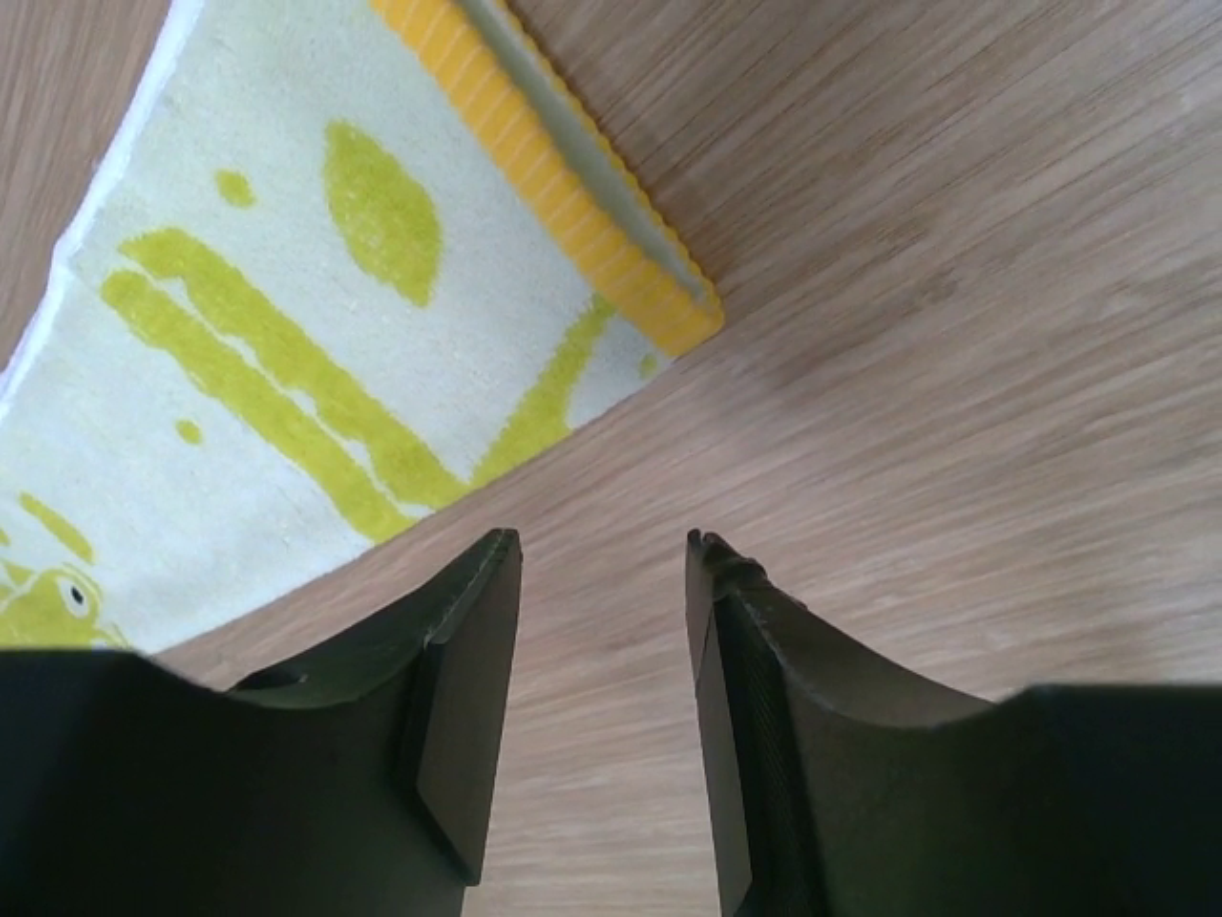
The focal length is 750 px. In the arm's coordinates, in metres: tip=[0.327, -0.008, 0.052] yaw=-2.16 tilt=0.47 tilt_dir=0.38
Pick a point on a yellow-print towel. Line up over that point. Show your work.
Yellow-print towel: at (358, 268)
Going straight down, the gripper lands at: (668, 442)
Offset right in the image ≈ -0.079 m
Offset up in the image ≈ 0.034 m
Image right, in the arm's axes = (cos(yaw), sin(yaw)) = (cos(-2.16), sin(-2.16)) = (-0.556, -0.831)
Image up, in the arm's axes = (-sin(yaw), cos(yaw)) = (0.831, -0.556)
Move = offset right * image right + offset up * image up = -0.079 * (-0.556, -0.831) + 0.034 * (0.831, -0.556) = (0.072, 0.047) m
Goal = tip + move = (0.327, -0.008) + (0.072, 0.047) = (0.399, 0.039) m
Distance to move = sqrt(0.072^2 + 0.047^2) = 0.086 m
Already lined up (within 0.02 m)? 0.086 >= 0.02, so no
